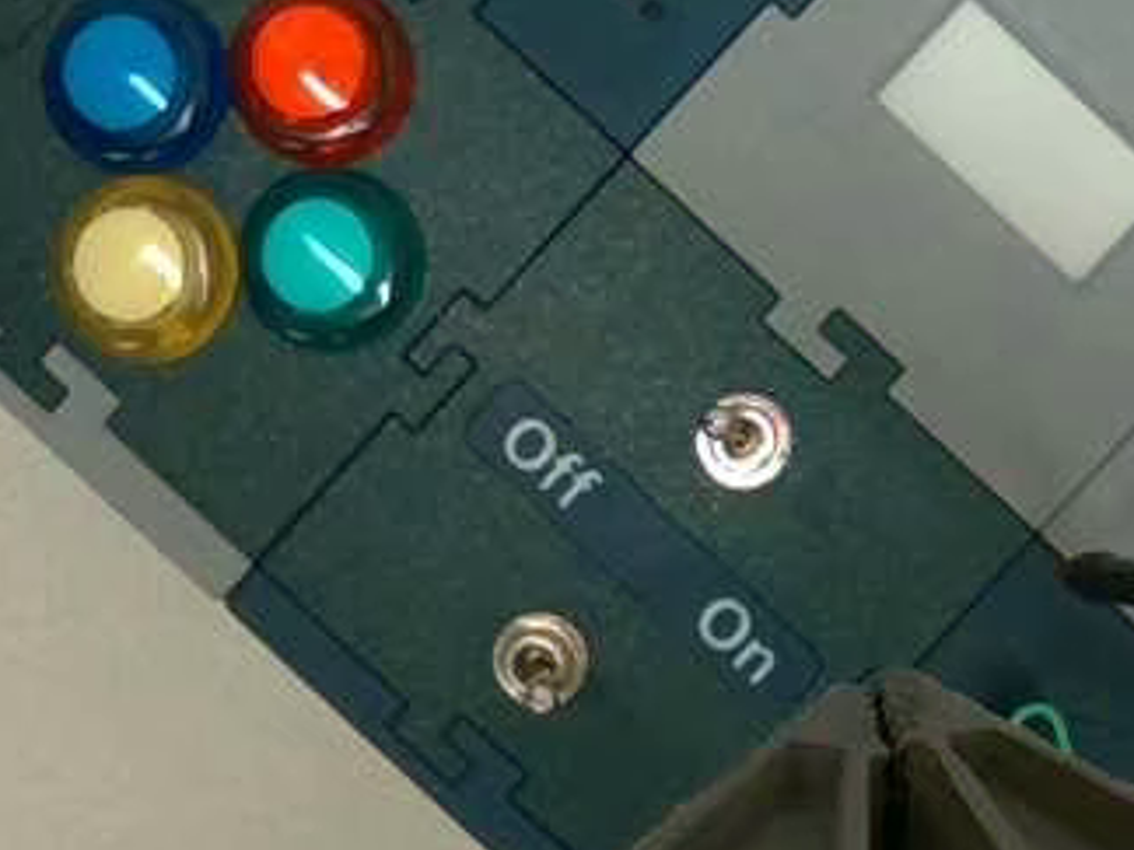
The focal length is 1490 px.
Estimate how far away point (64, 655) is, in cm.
35.3
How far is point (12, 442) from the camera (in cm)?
35.1
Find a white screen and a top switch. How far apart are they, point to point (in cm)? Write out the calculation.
White screen: pixel (1023, 138), depth ≈ 26.2 cm
Top switch: pixel (743, 445), depth ≈ 26.3 cm
Difference in the image plane ≈ 7.3 cm
Depth difference = 26.3 - 26.2 = 0.1 cm
Straight-line distance = sqrt(difference in the image plane^2 + depth difference^2) = sqrt(7.3^2 + 0.1^2) = 7.3 cm
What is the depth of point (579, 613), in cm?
26.5
